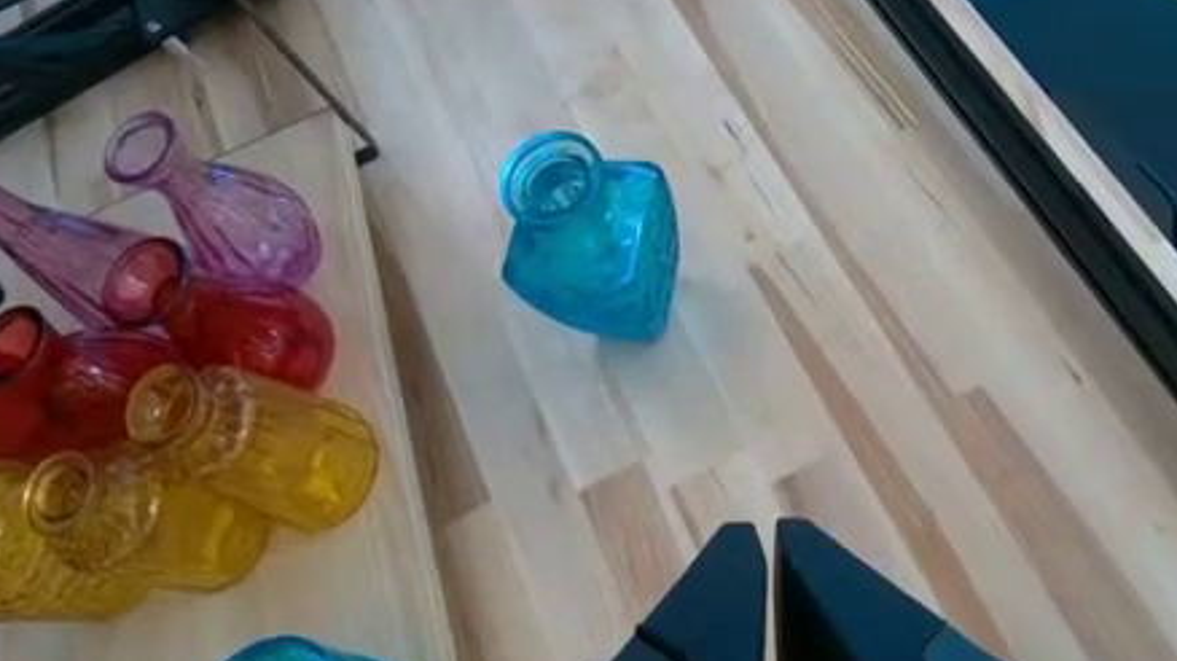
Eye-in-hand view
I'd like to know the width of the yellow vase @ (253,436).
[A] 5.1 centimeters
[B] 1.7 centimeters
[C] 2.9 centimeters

A

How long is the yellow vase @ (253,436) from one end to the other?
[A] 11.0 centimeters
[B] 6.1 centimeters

A

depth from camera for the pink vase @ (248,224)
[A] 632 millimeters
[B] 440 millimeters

B

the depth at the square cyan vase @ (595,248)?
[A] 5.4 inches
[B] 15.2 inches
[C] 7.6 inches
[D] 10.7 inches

B

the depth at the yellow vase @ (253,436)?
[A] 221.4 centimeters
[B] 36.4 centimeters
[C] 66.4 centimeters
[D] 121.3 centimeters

B

